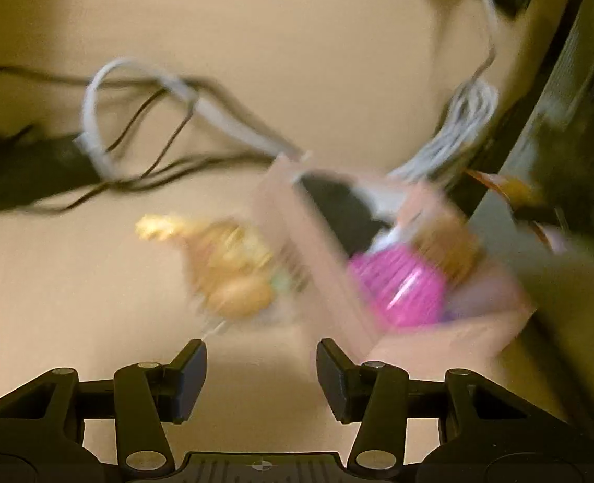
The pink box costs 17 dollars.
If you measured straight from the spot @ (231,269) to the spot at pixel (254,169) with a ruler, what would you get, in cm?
approx. 20.6 cm

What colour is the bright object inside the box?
The bright object inside the box is magenta pink.

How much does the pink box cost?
17 dollars

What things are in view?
In view are a pale pink box holding several items, a golden-brown item in clear plastic, white and black cables, and a black gripper on a tan surface.

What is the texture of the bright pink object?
Ridged and shiny

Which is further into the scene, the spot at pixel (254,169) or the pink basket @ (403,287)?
the spot at pixel (254,169)

